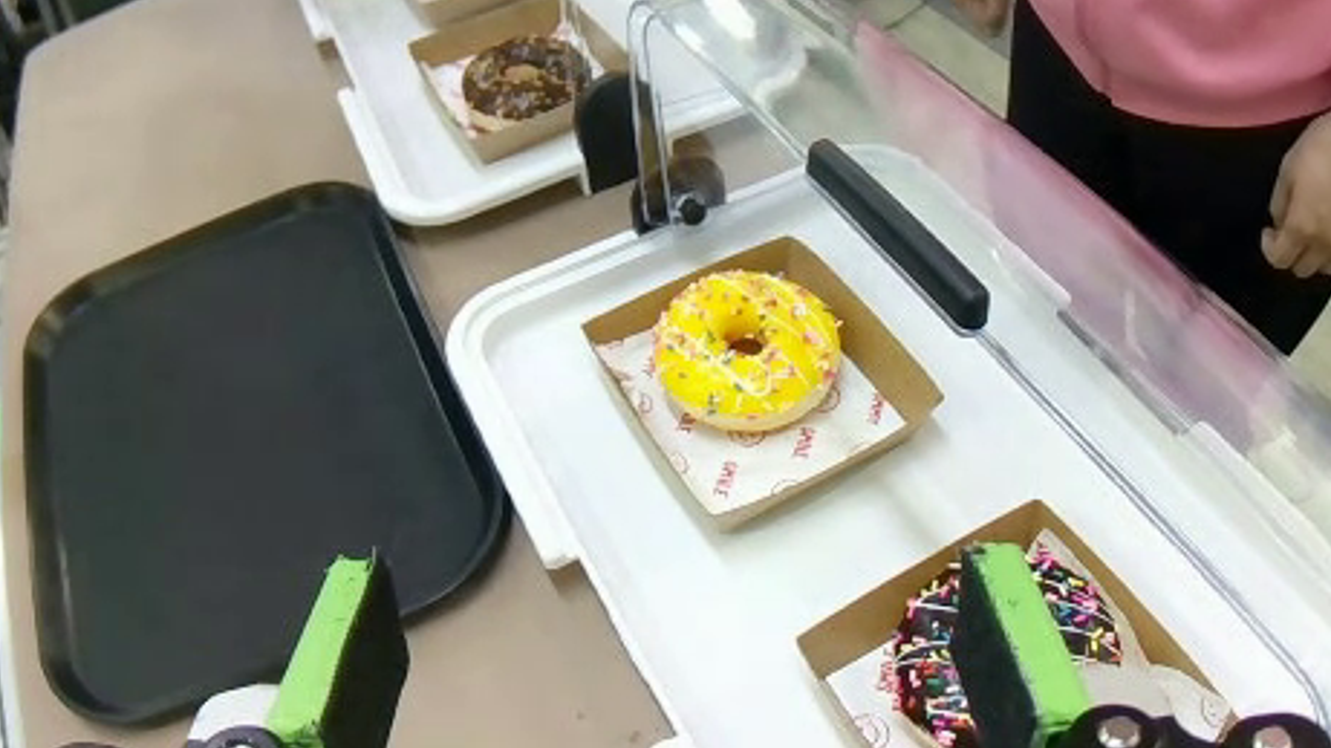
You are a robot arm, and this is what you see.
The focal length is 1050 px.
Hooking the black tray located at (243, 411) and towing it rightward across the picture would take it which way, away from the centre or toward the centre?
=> toward the centre
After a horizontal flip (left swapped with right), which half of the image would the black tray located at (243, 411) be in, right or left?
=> right
